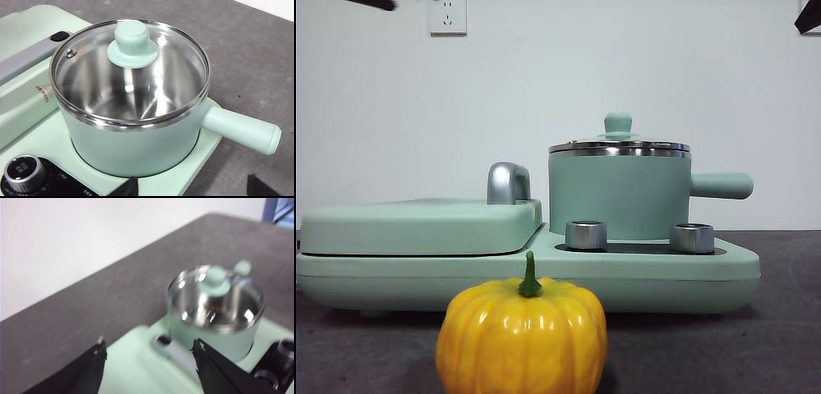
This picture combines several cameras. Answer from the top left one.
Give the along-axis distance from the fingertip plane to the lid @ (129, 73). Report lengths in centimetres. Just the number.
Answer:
17.9
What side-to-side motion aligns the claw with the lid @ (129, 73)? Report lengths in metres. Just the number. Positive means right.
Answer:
-0.061
